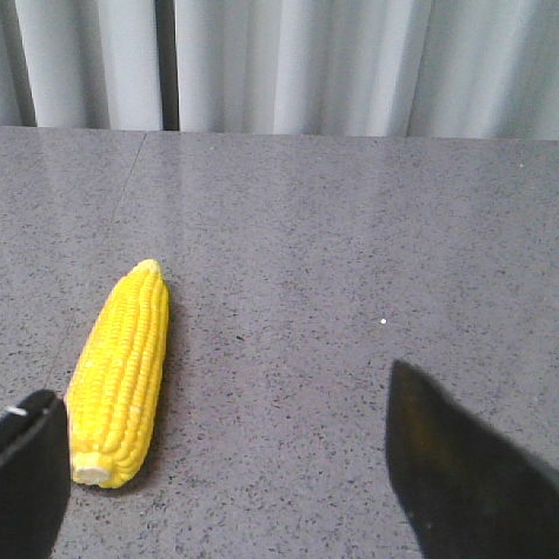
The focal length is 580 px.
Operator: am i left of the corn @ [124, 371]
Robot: No
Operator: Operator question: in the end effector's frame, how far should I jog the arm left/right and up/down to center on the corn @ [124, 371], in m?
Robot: To center the corn @ [124, 371] on the tool axis, the gripper moves 0.06 m left and 0.09 m down.
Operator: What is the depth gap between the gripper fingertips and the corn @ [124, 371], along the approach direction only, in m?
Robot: To be level with the corn @ [124, 371], the gripper must still advance 0.18 m.
